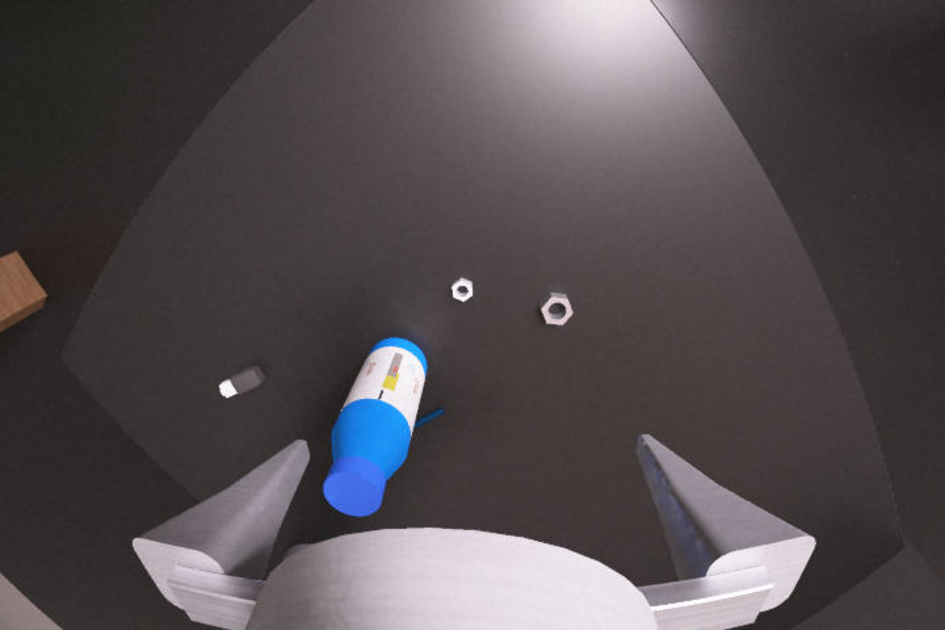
1. Side offset from my fingertips to the bottle, in cm? No need to be exact.
6 centimetres to the left.
2. how far is the hand from the nut at (558, 316) at the finger tips
(in cm) No need to be exact.
About 22 centimetres.
3. what sideways move puts the gripper in line with the surface at (610, 408), in cm? No need to be exact.
9 centimetres to the right.
4. Does the plug appear on the left or right relative to the tool tip?
Left.
5. How far do I need to slide sideways to line up with the surface at (274, 127), in cm? No need to be exact.
14 centimetres to the left.
6. How much more must the gripper move forward for its fingers to be level with the plug, in cm? No need to be exact.
About 20 centimetres.
